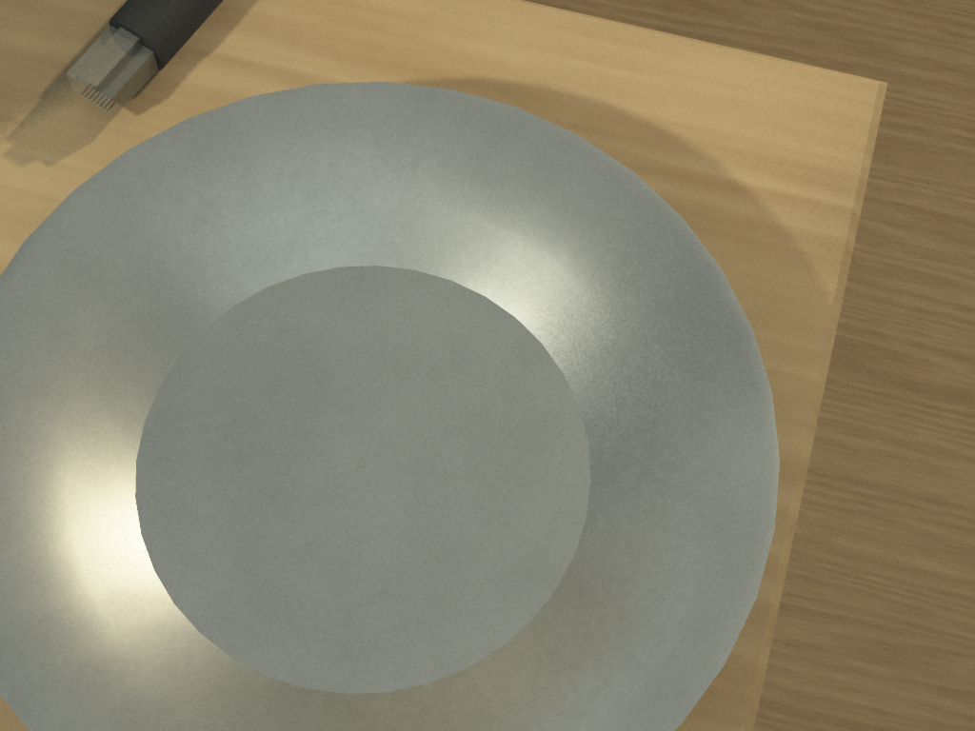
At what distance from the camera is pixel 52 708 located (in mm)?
338

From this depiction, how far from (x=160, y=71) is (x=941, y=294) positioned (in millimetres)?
917

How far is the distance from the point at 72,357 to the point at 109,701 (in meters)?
0.07

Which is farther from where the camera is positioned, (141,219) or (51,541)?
(141,219)

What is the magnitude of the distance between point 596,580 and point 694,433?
3.4 centimetres

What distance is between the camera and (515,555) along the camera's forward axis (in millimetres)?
364

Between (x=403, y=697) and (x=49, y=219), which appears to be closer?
(x=403, y=697)

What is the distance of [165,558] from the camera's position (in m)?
0.36

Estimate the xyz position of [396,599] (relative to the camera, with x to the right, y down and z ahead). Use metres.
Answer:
(-0.017, 0.044, 0.360)

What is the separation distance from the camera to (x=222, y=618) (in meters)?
0.36

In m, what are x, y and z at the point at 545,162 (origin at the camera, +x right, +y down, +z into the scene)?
(0.012, -0.041, 0.383)

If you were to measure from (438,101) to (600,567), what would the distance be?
100 mm

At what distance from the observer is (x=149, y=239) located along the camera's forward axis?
380 millimetres

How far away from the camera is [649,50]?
414 mm

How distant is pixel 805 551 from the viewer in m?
1.18

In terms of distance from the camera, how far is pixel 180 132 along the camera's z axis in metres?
0.38

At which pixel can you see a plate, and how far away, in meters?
(374, 431), 0.374 meters
